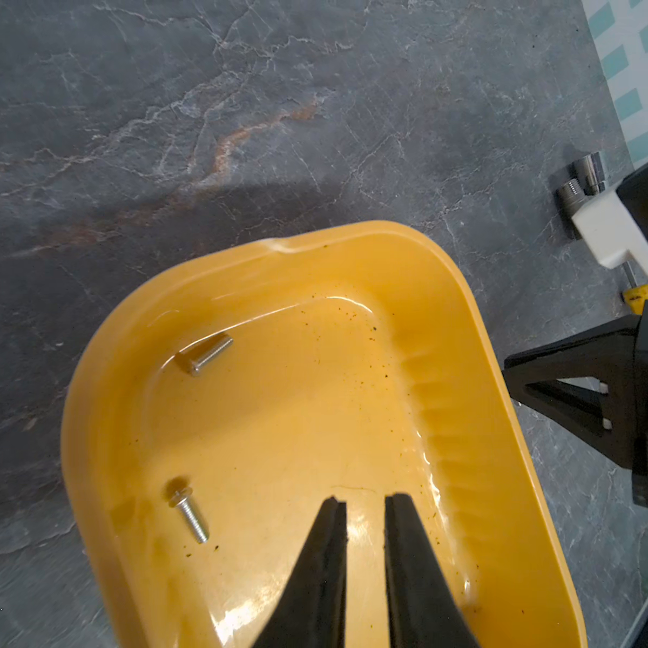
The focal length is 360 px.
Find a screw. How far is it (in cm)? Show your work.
Pixel: (181, 500)
Opposite edges: (178, 490), (199, 543)
Size in pixels = √((199 - 178)² + (543 - 490)²) = 57 px
True size ≈ 2.4 cm
Distance = focal length · true size / size in pixels = 360 · 2.4 / 57 = 15.2 cm
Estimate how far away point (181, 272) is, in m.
0.11
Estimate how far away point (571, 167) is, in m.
0.39
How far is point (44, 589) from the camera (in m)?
0.13
